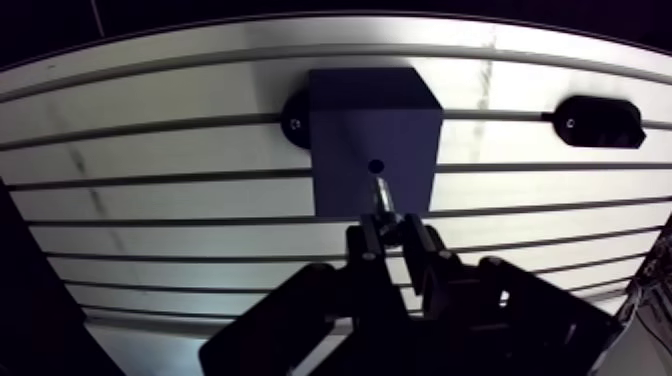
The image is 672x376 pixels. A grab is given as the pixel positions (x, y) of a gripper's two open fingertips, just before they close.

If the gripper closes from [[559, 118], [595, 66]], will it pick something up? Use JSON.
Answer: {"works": false, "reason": "slips"}

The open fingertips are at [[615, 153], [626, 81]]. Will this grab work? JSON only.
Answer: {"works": true}

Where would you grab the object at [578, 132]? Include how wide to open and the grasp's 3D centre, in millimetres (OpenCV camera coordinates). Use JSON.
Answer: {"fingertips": [[602, 149], [612, 87]], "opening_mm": 63, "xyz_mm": [252, -63, 264]}

